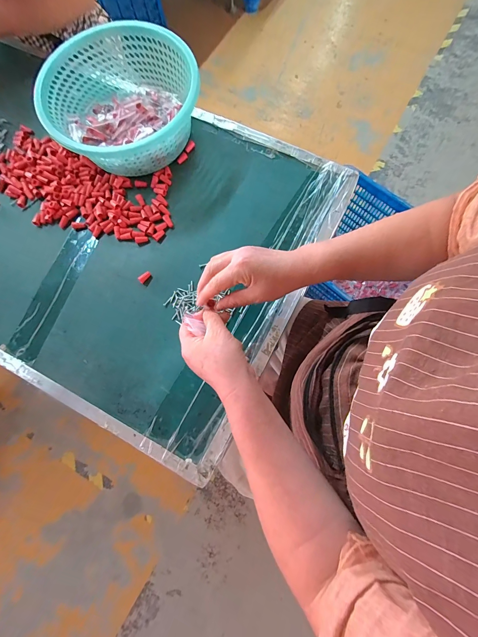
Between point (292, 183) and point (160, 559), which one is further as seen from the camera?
point (160, 559)

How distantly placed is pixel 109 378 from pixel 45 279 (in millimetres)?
227

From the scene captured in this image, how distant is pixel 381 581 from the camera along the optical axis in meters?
0.20

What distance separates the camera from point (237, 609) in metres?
1.02

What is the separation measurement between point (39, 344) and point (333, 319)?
51.9cm

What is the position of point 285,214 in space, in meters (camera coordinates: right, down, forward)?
(0.086, -0.190, 0.516)

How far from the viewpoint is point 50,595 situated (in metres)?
1.01

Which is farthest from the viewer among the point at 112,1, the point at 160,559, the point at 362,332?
the point at 112,1

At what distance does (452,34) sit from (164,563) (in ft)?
10.11

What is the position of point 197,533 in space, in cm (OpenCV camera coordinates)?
(-15.4, 79.8, 105.0)

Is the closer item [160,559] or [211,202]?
[211,202]

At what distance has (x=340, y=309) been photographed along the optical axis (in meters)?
0.52

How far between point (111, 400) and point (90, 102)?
58.6 centimetres

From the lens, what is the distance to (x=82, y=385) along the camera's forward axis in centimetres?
46.0

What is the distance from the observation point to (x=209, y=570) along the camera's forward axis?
101.6cm

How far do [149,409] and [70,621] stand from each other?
1168 mm

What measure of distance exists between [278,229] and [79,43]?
48.8 centimetres

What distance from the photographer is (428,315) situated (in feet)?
0.65

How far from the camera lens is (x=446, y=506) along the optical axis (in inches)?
5.81

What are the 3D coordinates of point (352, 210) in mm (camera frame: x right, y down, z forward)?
(472, -449, 1176)

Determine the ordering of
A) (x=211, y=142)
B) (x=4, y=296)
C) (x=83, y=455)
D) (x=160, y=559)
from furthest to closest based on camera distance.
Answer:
1. (x=83, y=455)
2. (x=160, y=559)
3. (x=211, y=142)
4. (x=4, y=296)

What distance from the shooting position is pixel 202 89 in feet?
5.04

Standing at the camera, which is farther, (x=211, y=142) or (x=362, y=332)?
(x=211, y=142)
